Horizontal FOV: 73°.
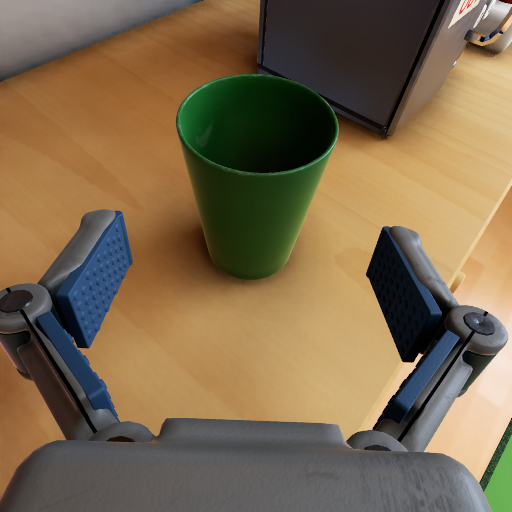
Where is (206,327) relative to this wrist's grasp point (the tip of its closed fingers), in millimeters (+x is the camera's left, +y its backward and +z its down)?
(28, -69, 48)

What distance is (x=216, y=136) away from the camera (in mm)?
194

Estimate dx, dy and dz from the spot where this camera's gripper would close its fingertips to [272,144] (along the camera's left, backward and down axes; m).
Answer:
(-0.011, -0.069, -0.061)

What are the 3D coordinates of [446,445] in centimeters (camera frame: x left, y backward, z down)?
(-46.8, -84.6, 46.6)

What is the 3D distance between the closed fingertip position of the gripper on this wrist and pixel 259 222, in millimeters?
31

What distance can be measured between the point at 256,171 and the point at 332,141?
8.0 centimetres

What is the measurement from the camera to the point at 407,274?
0.11 metres

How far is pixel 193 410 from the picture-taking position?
0.18 meters

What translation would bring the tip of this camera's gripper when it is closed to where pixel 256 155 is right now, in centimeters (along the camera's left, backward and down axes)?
(-0.2, -7.7, -5.7)

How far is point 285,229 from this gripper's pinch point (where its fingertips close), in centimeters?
4.6

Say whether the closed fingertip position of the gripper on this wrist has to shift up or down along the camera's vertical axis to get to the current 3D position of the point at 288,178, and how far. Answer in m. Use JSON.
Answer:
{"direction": "up", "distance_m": 0.026}

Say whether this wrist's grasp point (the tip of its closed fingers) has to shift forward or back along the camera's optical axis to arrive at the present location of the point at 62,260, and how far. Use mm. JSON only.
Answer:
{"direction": "back", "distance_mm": 33}

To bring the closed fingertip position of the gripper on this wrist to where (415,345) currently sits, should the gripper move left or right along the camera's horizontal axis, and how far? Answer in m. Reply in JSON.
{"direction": "right", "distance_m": 0.050}

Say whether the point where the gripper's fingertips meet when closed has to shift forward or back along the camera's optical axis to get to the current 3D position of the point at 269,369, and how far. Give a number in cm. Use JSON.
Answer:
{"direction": "forward", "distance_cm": 5.8}

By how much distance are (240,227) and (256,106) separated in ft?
0.23

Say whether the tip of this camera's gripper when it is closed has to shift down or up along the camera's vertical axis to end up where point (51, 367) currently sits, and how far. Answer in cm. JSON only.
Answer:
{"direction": "down", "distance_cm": 3.0}

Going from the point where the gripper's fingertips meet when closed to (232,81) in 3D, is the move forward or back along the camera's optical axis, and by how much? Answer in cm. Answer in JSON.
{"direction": "forward", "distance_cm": 3.9}

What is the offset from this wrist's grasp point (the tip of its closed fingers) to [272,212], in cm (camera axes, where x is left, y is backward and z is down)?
(-0.9, -2.3, -1.5)

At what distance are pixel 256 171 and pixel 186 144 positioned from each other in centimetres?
8.5

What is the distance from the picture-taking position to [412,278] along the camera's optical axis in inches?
4.23
